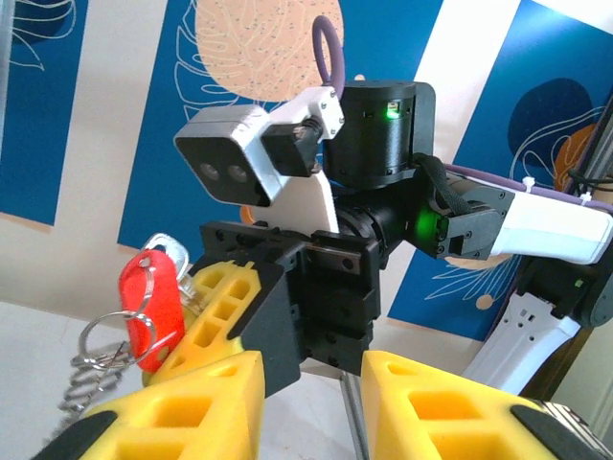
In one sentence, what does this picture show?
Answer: A black and white robot arm with a yellow-fingered gripper holds a key with a red cover and a metal ring, in front of blue and white patterned panels, while another pair of yellow fingers is in the foreground.
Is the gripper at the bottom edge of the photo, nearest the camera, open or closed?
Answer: It is open, with a gap between its two fingers.
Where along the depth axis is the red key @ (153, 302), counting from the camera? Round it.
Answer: Maybe 13 cm.
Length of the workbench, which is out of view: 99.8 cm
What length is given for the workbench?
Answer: 99.8 cm
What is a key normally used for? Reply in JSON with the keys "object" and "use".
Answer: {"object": "key", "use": "opening and closing a lock"}
